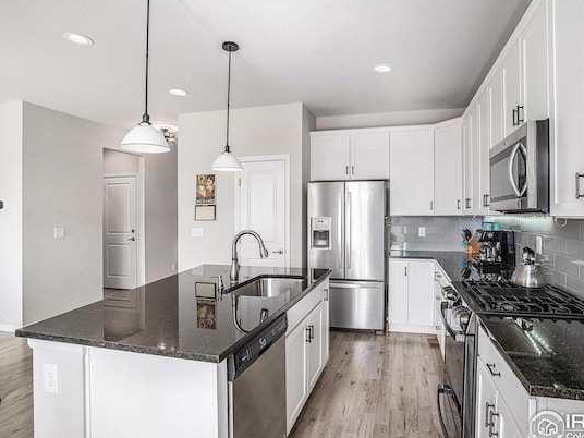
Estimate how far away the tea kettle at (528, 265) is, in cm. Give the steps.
Edge pixels: (528, 247), (528, 288)
Physical span ≈ 24.2 cm
Span in pixels = 288 - 247 = 41 px
Focal length ≈ 370 px
Depth = focal length * physical span / span in pixels = 370 * 24.2 / 41 = 218.4 cm
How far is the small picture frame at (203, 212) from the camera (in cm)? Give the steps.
Edge pixels: (194, 213), (215, 212)
Physical span ≈ 26.8 cm
Span in pixels = sqrt((215 - 194)^2 + (213 - 212)^2) = 21 px
Depth = focal length * physical span / span in pixels = 370 * 26.8 / 21 = 472.2 cm
